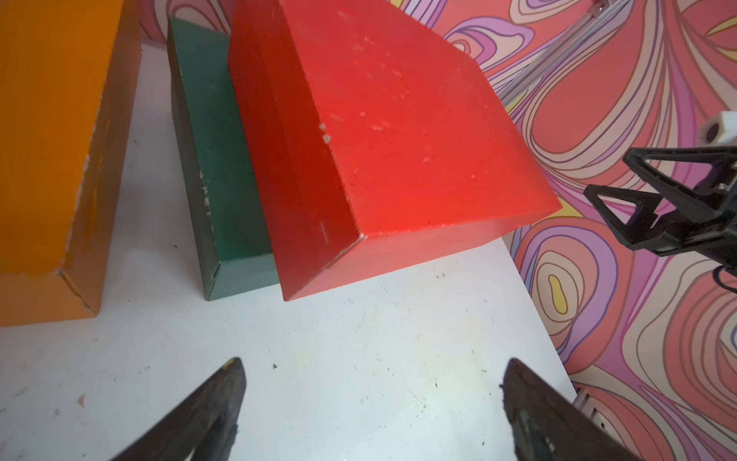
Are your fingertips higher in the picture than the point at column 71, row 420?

yes

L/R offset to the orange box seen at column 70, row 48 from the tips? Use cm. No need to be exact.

left: 22

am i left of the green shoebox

no

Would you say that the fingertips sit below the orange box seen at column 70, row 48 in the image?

yes

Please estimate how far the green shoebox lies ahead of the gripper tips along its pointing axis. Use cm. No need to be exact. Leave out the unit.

12

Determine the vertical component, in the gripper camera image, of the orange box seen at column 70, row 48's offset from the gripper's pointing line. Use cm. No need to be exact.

up: 11

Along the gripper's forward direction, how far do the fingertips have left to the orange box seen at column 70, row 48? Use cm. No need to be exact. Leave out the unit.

16

